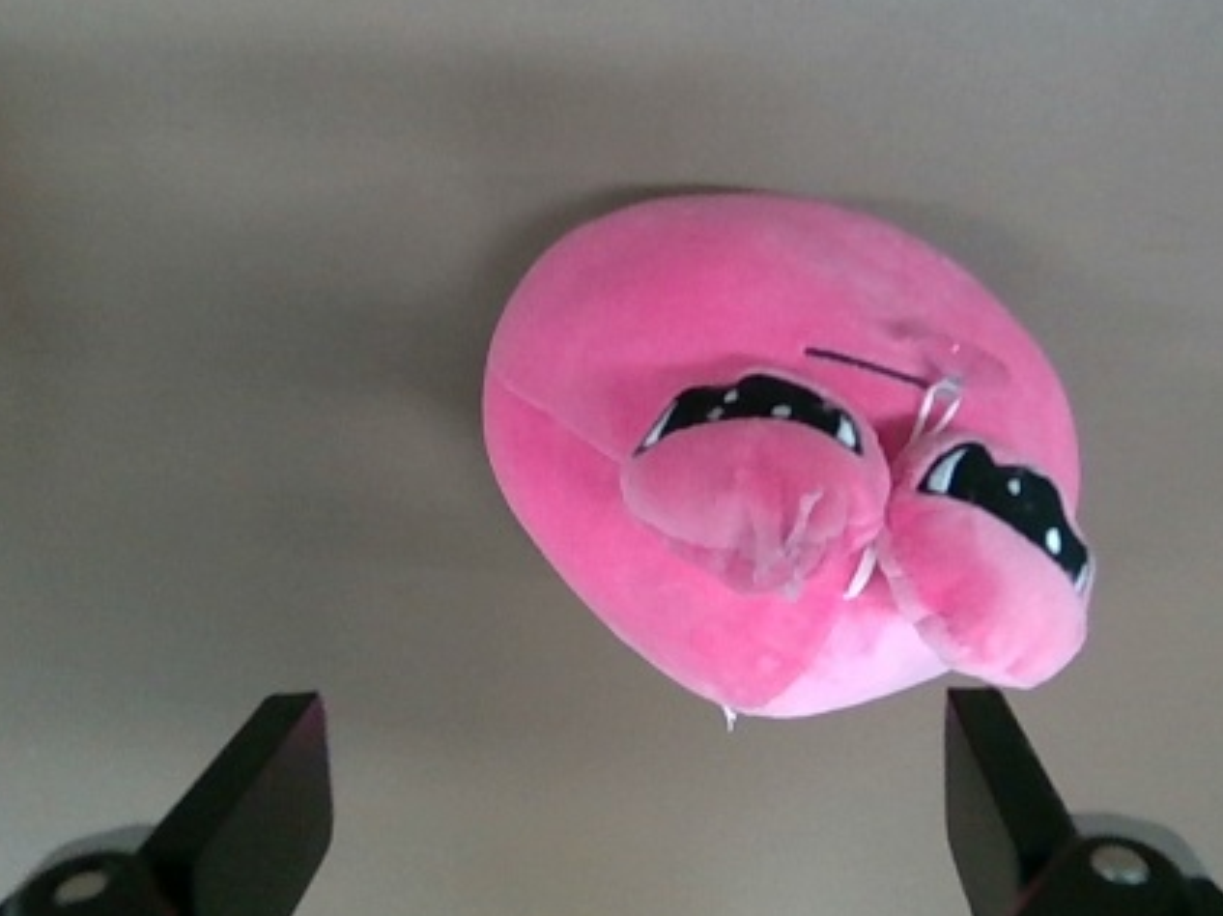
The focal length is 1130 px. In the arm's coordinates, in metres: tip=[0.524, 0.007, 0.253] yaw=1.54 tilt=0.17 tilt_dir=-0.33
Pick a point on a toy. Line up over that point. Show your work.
Toy: at (763, 450)
Going straight down, the gripper lands at: (675, 490)
Error right in the image ≈ 0.019 m
Error up in the image ≈ 0.010 m
Image right, in the arm's axes = (cos(yaw), sin(yaw)) = (cos(1.54), sin(1.54)) = (0.031, 1.000)
Image up, in the arm's axes = (-sin(yaw), cos(yaw)) = (-1.000, 0.031)
Move = error right × image right + error up × image up = 0.019 × (0.031, 1.000) + 0.010 × (-1.000, 0.031) = (-0.009, 0.019) m
New position = tip + move = (0.524, 0.007) + (-0.009, 0.019) = (0.515, 0.026) m
Length of the move = √((-0.009)² + 0.019²) = 0.021 m
Lined up before the move (within 0.02 m)? 0.021 ≥ 0.02, so no
